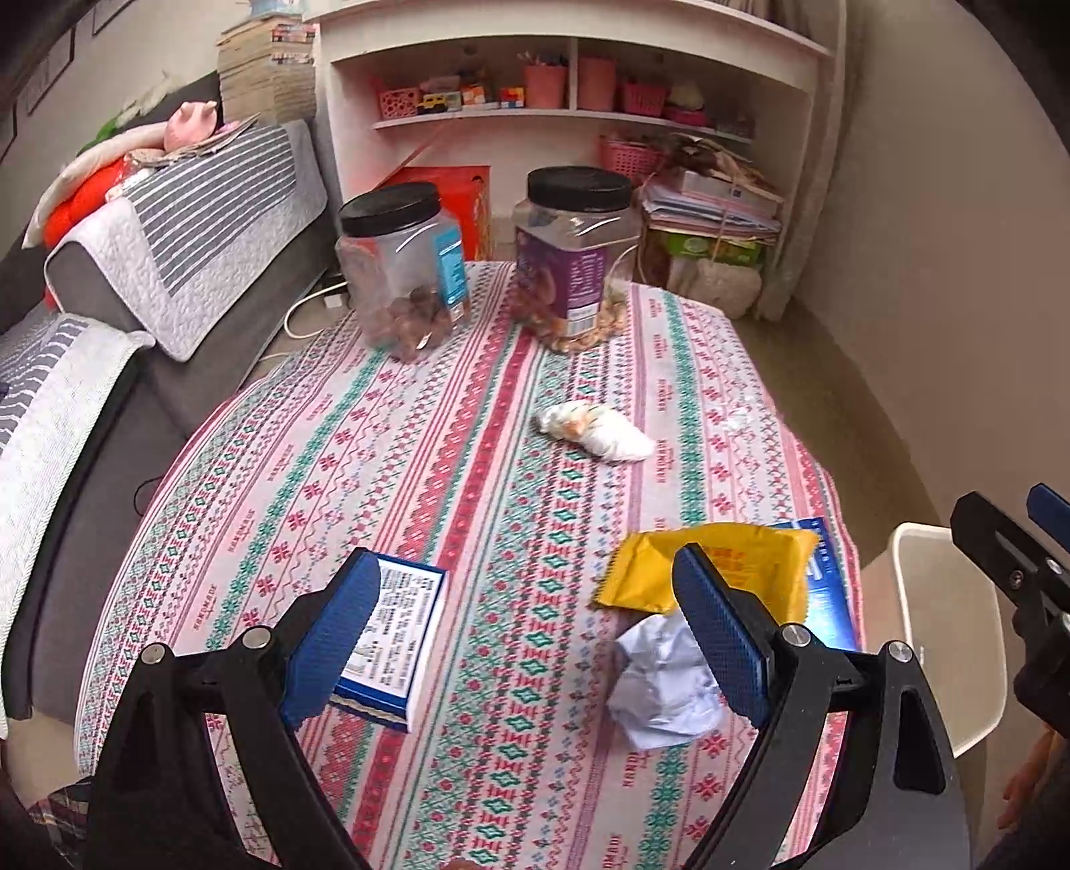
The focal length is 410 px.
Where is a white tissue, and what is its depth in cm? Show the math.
Pixel: (600, 430)
Edge pixels: (549, 407), (652, 453)
Apparent span = √((652 − 549)² + (453 − 407)²) = 113 px
Physical span ≈ 8.8 cm
Distance = focal length × physical span ÷ apparent span = 410 × 8.8 ÷ 113 = 31.9 cm
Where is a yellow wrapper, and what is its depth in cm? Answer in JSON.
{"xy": [760, 560], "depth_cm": 21.0}
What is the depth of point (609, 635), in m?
0.230
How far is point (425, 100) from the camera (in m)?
0.733
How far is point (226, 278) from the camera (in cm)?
60.2
